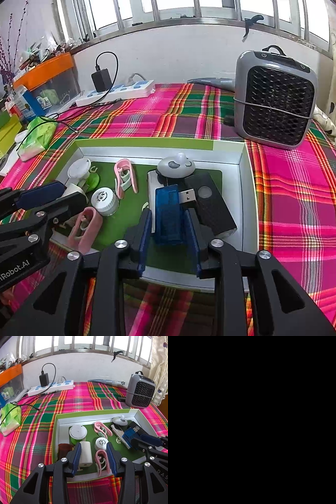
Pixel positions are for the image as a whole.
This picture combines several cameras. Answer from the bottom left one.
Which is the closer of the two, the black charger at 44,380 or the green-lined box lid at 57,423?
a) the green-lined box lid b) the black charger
a
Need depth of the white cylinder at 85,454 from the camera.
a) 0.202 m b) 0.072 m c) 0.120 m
c
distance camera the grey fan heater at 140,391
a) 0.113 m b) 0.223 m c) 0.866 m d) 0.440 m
b
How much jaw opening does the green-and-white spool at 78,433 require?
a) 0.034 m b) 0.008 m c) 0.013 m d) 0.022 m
a
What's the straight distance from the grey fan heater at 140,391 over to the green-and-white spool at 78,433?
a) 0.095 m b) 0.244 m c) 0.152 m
b
